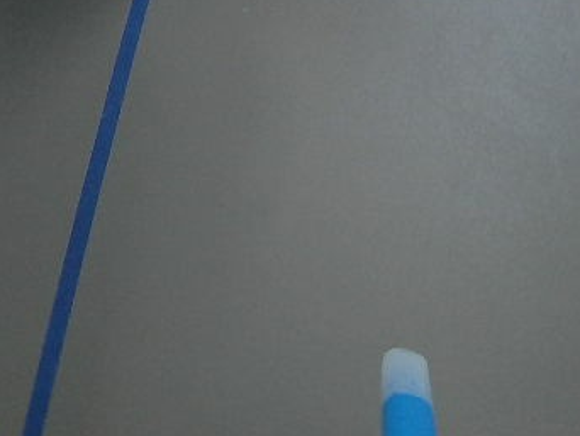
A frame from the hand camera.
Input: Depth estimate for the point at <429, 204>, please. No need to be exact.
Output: approx. 0.46 meters
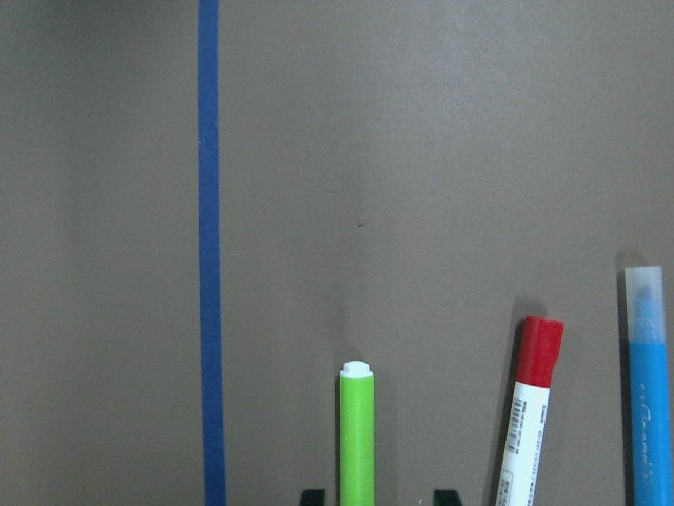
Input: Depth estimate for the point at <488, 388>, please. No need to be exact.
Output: approx. 0.23 meters
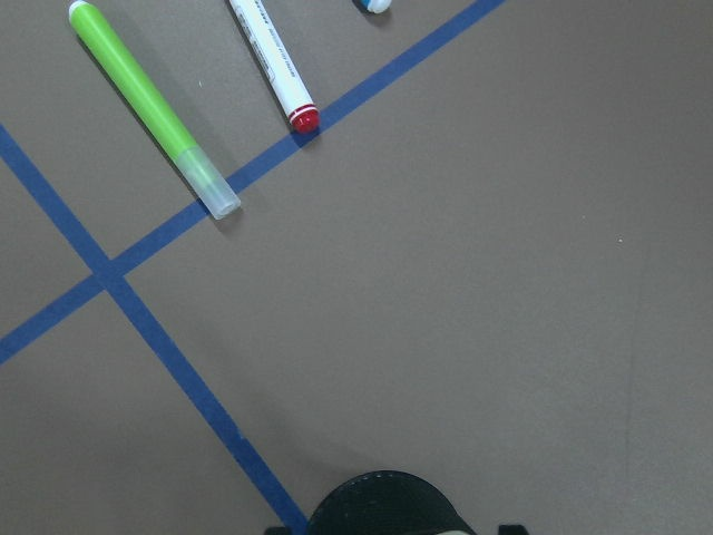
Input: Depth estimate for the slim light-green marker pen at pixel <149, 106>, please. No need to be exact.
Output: approx. 0.26 meters
